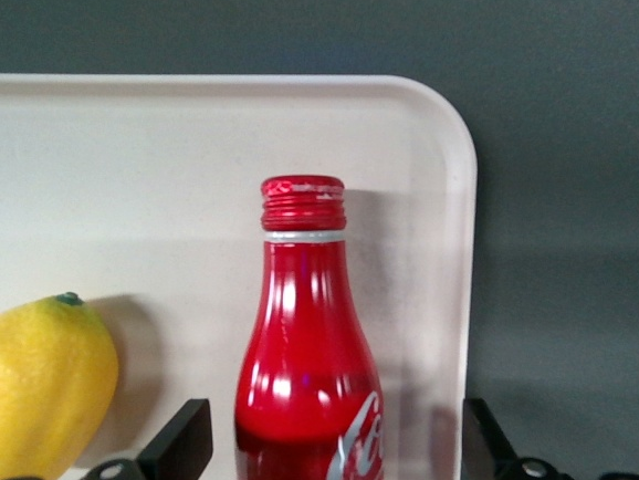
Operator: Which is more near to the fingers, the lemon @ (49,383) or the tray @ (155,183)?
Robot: The lemon
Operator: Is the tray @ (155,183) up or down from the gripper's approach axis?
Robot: Up
